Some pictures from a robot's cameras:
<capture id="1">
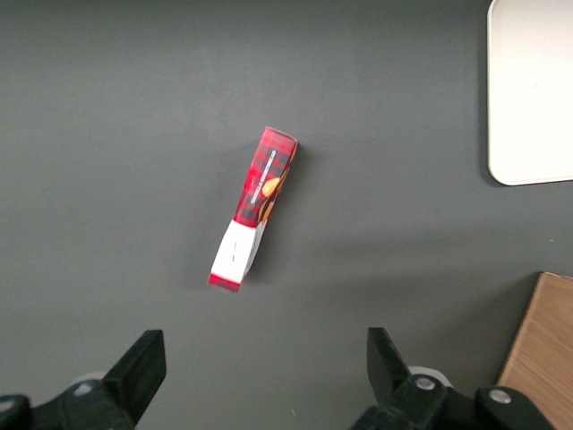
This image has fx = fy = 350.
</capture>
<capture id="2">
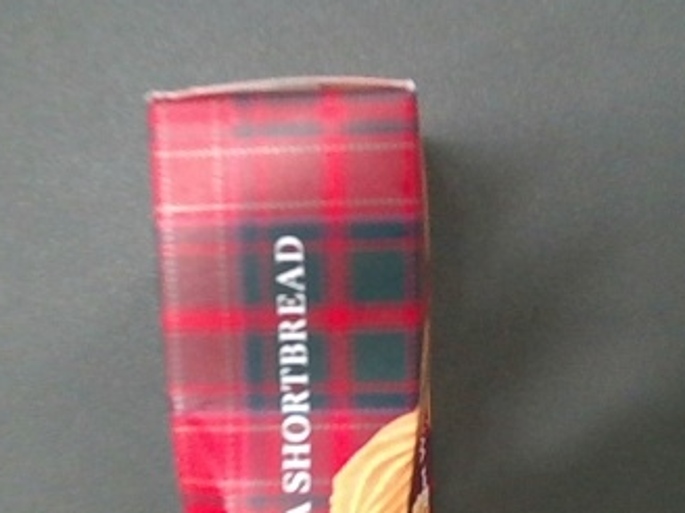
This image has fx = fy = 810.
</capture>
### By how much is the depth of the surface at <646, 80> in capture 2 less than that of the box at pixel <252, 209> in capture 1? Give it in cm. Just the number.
20.0

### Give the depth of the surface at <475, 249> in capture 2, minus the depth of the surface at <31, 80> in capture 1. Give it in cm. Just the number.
-28.5

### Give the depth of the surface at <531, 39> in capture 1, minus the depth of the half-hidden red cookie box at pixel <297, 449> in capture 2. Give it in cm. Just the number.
36.0

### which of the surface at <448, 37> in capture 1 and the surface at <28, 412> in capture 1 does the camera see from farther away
surface at <448, 37> in capture 1

